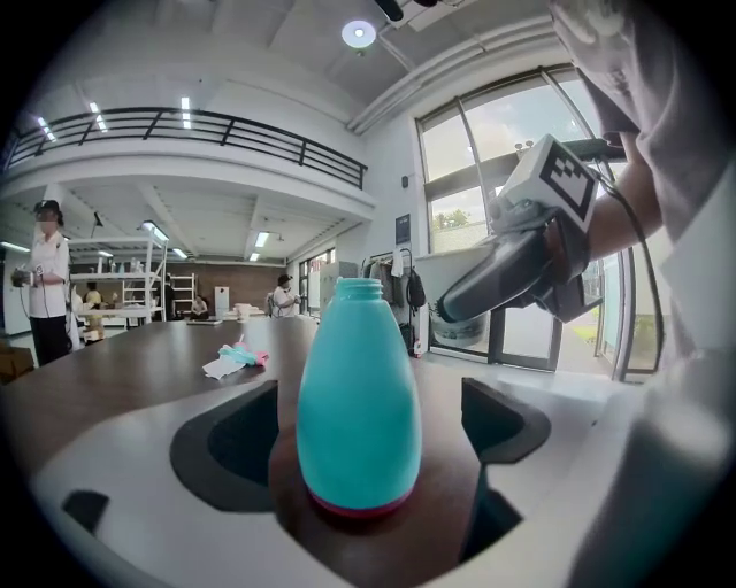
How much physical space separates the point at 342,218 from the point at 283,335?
3.475 metres

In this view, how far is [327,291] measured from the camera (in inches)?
136.76

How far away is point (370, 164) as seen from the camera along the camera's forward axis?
3.041m

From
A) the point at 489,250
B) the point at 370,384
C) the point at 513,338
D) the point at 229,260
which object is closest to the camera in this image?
the point at 370,384

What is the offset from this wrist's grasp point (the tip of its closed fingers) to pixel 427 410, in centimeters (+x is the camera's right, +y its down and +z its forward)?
(6.0, 8.6, 7.1)

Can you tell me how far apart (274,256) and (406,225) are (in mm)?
4790

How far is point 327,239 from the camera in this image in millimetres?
4175

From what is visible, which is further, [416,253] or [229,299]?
[229,299]

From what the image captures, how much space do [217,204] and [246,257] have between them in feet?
9.525

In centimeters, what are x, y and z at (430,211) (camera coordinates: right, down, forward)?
(95.8, -133.3, 253.0)

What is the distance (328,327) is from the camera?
0.085 meters

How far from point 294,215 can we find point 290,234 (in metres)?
1.081

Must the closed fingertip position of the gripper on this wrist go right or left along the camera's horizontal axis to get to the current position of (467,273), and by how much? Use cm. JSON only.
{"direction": "right", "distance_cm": 6.6}

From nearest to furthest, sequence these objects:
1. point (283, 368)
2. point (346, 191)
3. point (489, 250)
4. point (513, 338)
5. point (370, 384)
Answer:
point (370, 384)
point (489, 250)
point (283, 368)
point (513, 338)
point (346, 191)

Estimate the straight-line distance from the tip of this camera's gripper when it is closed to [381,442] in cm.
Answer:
4.7

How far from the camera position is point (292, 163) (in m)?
2.187

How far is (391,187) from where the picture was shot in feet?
8.872

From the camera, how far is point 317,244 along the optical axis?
449.5 cm

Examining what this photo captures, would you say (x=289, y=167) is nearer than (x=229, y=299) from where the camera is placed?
Yes

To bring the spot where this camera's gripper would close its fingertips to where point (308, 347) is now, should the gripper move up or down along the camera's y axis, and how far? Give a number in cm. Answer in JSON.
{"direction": "down", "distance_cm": 8.2}

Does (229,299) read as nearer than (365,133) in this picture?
No

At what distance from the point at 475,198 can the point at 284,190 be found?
8.868 ft

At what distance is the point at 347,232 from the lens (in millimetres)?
3608

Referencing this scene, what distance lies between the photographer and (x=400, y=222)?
2591mm

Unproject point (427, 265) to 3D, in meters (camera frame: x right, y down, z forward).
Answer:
(0.047, -0.024, 0.139)

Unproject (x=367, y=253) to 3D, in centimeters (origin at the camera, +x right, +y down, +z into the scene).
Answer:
(-5.9, -78.2, 316.6)

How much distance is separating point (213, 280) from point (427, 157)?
669.1 cm
